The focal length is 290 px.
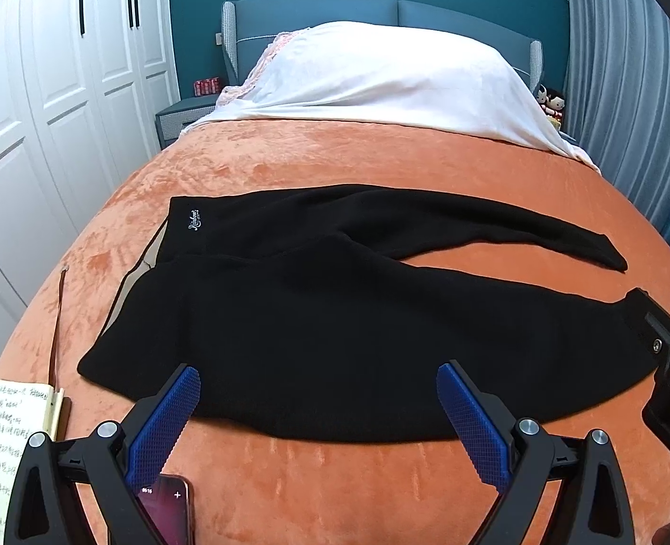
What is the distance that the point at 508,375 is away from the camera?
0.779 feet

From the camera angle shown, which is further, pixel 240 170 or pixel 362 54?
pixel 362 54

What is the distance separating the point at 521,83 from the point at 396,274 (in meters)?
1.13

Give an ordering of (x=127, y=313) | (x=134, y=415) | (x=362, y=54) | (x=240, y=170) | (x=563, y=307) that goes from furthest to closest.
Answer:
(x=362, y=54)
(x=240, y=170)
(x=563, y=307)
(x=127, y=313)
(x=134, y=415)

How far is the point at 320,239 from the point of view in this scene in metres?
0.34

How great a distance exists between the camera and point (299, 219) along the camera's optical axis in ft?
1.31

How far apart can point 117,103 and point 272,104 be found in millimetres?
868

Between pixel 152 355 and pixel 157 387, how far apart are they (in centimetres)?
3.7

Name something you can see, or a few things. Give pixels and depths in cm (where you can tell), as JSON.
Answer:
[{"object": "phone", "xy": [171, 516]}, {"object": "orange bedspread", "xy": [366, 155], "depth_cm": 64.6}, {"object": "brown cord", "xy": [52, 359]}, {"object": "written notebook", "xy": [4, 445]}]

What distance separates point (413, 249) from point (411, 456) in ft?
0.82

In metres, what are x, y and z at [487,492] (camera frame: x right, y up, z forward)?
(0.126, -0.173, 0.161)

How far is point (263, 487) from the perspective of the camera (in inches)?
6.66

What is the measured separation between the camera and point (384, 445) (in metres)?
0.20

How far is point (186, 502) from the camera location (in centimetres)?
14.4

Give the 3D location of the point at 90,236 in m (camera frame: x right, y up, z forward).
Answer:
(-0.439, 0.070, 0.392)

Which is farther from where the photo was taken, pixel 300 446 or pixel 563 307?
pixel 563 307

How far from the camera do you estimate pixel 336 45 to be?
890 millimetres

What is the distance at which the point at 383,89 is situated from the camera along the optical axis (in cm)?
84.9
